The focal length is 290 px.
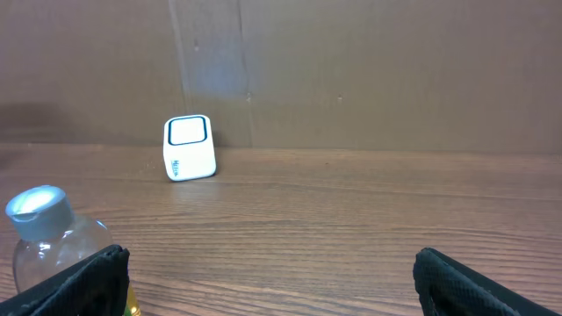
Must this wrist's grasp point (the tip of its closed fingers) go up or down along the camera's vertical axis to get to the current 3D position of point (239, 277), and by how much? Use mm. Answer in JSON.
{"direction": "down", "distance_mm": 102}

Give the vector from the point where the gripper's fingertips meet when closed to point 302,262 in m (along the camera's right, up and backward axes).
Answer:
(0.029, -0.091, -0.242)

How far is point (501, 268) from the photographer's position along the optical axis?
31.5cm

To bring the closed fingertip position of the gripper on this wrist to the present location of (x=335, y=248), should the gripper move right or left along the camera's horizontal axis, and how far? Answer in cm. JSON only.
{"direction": "right", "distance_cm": 7.2}

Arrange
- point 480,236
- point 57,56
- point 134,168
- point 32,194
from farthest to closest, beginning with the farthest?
point 57,56 > point 134,168 > point 480,236 > point 32,194

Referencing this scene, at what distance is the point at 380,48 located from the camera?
1.747 feet

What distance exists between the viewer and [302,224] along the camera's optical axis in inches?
15.77

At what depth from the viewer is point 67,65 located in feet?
2.175

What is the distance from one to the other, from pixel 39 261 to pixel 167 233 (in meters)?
0.213

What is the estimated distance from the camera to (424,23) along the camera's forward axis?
0.503 metres

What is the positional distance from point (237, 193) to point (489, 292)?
435mm

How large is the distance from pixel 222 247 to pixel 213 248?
0.44 inches

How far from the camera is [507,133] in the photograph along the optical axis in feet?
1.822

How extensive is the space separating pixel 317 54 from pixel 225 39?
0.619 ft

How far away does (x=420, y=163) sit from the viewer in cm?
55.1

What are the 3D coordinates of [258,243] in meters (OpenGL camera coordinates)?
(-0.026, -0.113, -0.369)

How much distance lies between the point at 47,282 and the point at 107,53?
2.305ft

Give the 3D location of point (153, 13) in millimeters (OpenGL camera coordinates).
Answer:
(-256, 293, -577)

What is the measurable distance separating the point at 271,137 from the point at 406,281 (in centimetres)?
41.4

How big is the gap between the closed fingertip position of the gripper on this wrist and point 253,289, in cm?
23.9

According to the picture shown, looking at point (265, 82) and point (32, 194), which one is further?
point (265, 82)

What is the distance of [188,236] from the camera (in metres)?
0.388

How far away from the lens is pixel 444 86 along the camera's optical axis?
0.540 m

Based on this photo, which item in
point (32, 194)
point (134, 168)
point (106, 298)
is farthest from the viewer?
point (134, 168)

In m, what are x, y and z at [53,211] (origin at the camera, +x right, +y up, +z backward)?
(-0.147, -0.035, -0.184)

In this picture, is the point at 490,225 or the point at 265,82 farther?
the point at 265,82

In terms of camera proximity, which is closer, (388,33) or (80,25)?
(388,33)
